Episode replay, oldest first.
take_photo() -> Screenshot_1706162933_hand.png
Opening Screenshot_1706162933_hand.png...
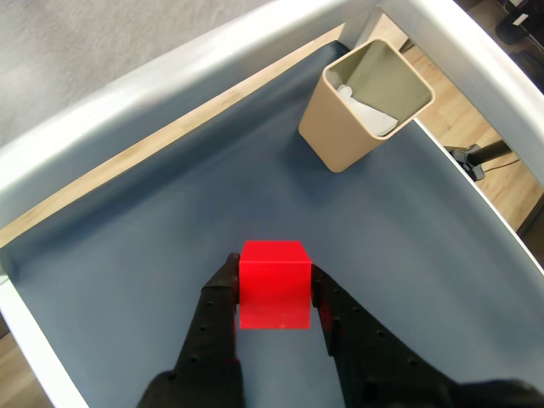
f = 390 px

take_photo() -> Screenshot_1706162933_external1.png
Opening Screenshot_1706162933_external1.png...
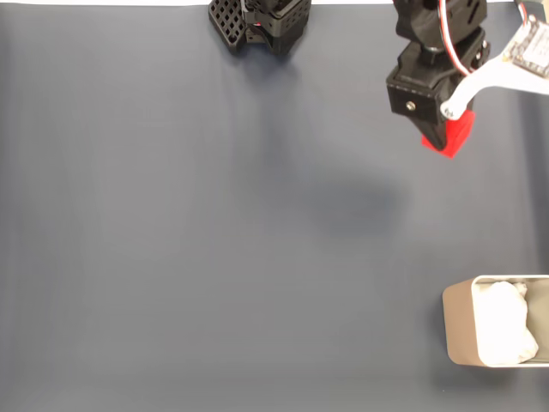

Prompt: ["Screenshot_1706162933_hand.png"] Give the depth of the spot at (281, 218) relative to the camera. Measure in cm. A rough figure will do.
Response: 30 centimeters

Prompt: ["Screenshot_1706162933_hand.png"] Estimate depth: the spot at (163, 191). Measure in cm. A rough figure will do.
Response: 28 centimeters

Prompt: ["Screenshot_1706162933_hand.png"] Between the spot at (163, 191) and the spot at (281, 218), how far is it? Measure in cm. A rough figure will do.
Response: 9 centimeters

